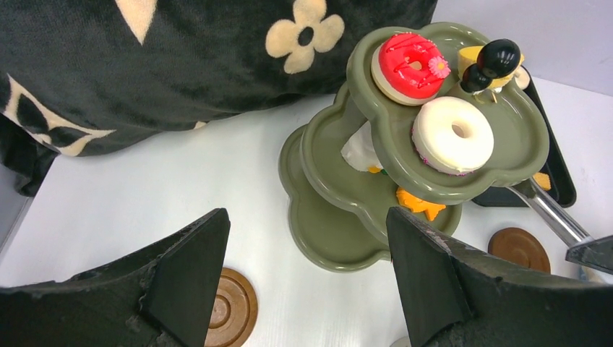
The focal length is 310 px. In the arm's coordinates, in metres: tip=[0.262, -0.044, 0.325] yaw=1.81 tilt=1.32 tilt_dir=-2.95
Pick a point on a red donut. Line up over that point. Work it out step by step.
Red donut: at (409, 66)
Spot straight below the gripper: (263, 283)
Gap right in the picture ≈ 0.097 m
Gap up in the picture ≈ 0.149 m
Picture right, in the arm's axes = (cos(yaw), sin(yaw)) = (cos(1.81), sin(1.81)) = (-0.237, 0.972)
Picture up, in the arm's axes = (-sin(yaw), cos(yaw)) = (-0.972, -0.237)
Move = gap right × picture right + gap up × picture up = 0.097 × (-0.237, 0.972) + 0.149 × (-0.972, -0.237) = (-0.168, 0.059) m
Target = tip + move = (0.262, -0.044) + (-0.168, 0.059) = (0.094, 0.015) m
Distance to move = √((-0.168)² + 0.059²) = 0.178 m
Lined up before moving (within 0.02 m)? 0.178 ≥ 0.02, so no
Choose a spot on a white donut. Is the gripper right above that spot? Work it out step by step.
White donut: at (452, 129)
Spot straight below the gripper: (263, 283)
Gap right in the picture ≈ 0.128 m
Gap up in the picture ≈ 0.092 m
Picture right, in the arm's axes = (cos(yaw), sin(yaw)) = (cos(1.81), sin(1.81)) = (-0.237, 0.972)
Picture up, in the arm's axes = (-sin(yaw), cos(yaw)) = (-0.972, -0.237)
Move = gap right × picture right + gap up × picture up = 0.128 × (-0.237, 0.972) + 0.092 × (-0.972, -0.237) = (-0.120, 0.103) m
Target = tip + move = (0.262, -0.044) + (-0.120, 0.103) = (0.142, 0.059) m
Distance to move = √((-0.120)² + 0.103²) = 0.158 m
Lined up (within 0.02 m)? 0.158 ≥ 0.02, so no
